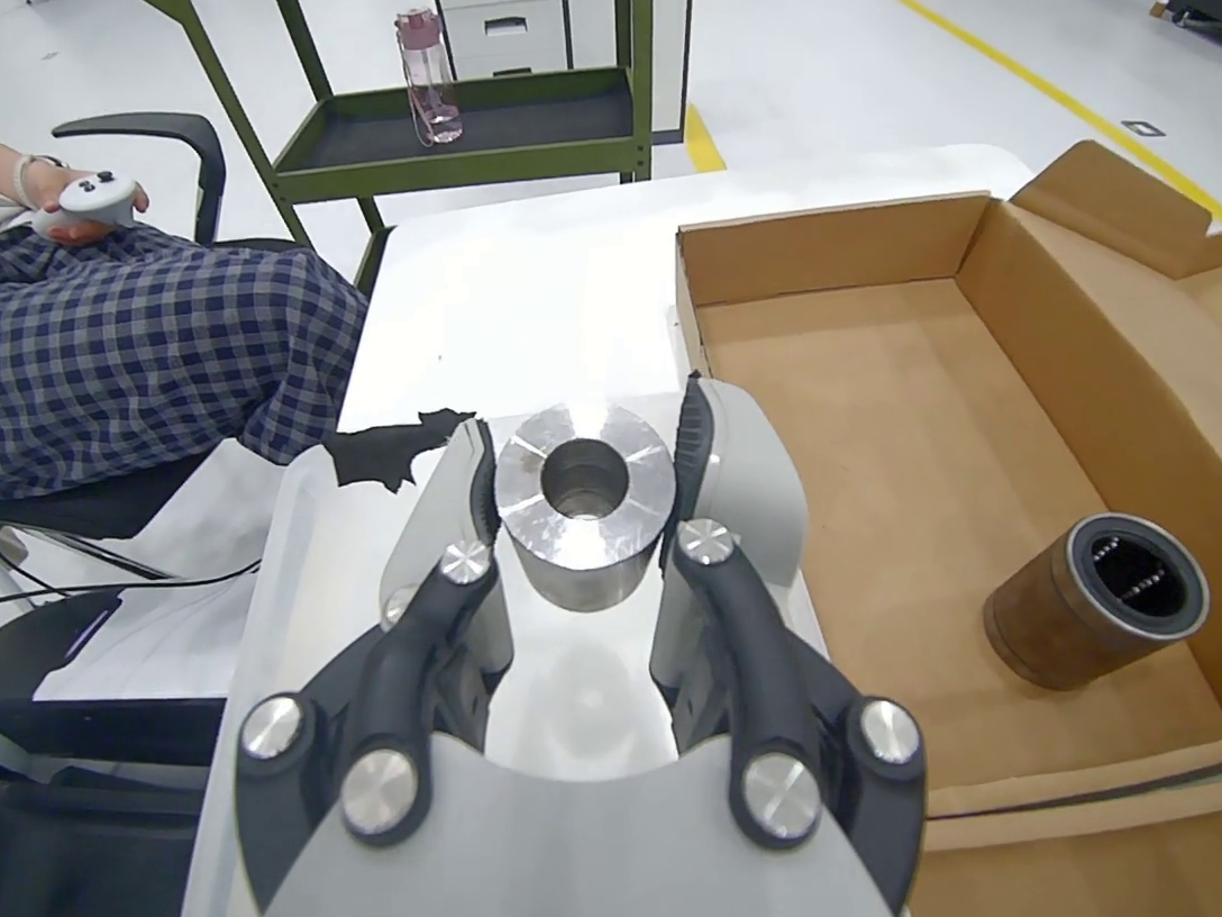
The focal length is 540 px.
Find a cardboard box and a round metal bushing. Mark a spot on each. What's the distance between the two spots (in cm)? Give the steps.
Cardboard box: at (969, 372), depth ≈ 33.2 cm
Round metal bushing: at (1075, 599), depth ≈ 18.6 cm
Gap across the image ≈ 11.4 cm
Depth gap = 33.2 − 18.6 = 14.6 cm
Straight-line distance = √(gap across the image² + depth gap²) = √(11.4² + 14.6²) = 18.5 cm
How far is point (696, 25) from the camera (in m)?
2.54
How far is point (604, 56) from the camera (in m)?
1.65
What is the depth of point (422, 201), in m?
1.65
